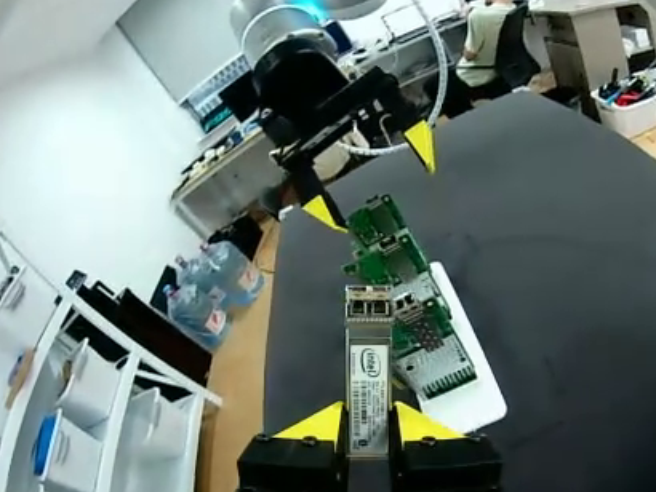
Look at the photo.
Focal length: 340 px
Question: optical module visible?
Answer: Yes

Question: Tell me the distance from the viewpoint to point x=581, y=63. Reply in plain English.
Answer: Roughly 129.0 cm from the viewpoint.

